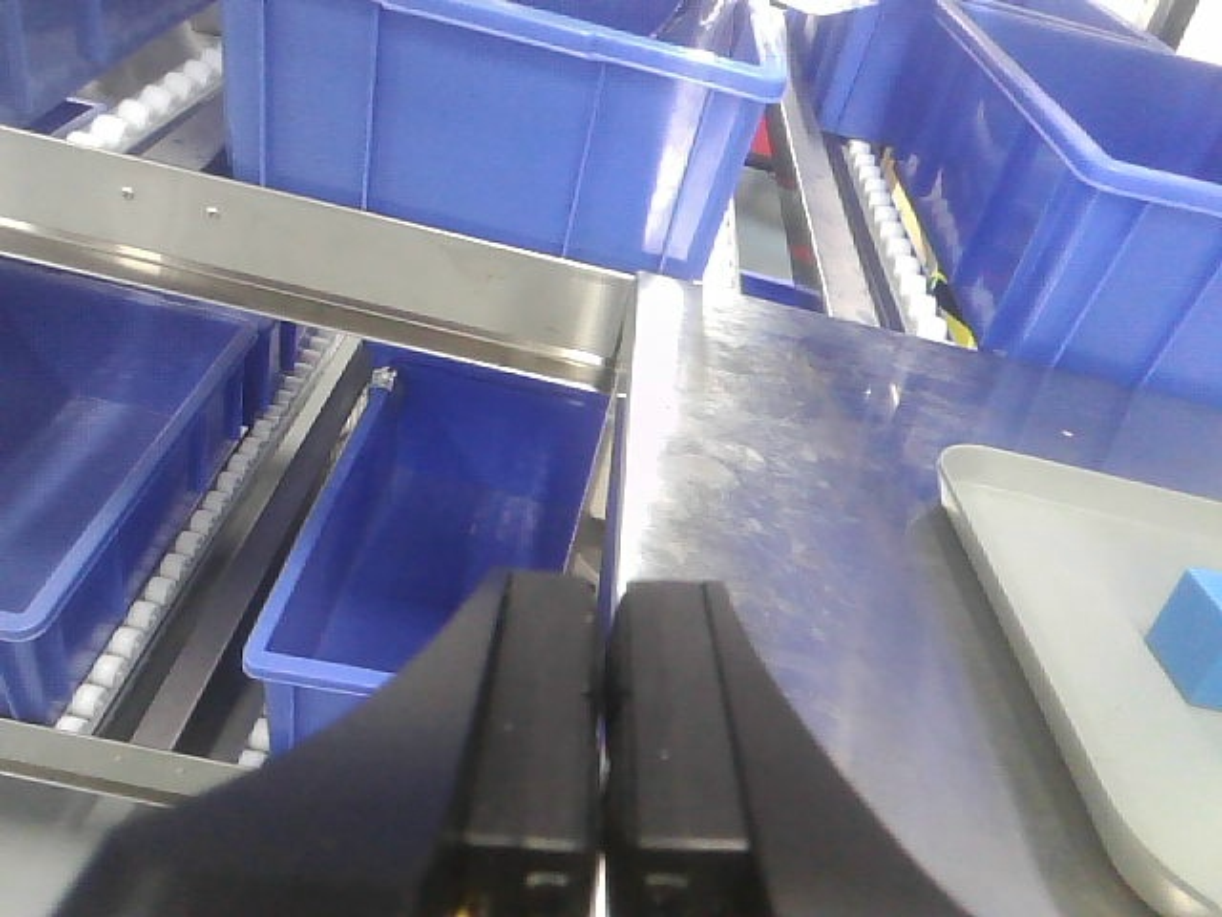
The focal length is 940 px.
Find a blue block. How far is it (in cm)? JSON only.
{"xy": [1194, 640], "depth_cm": 32.9}
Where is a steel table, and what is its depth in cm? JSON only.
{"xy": [802, 480], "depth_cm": 41.6}
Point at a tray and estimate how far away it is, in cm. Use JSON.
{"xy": [1070, 575], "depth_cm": 38.5}
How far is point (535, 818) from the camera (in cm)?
7.6
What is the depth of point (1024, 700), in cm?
31.9
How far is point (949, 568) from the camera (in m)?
0.379
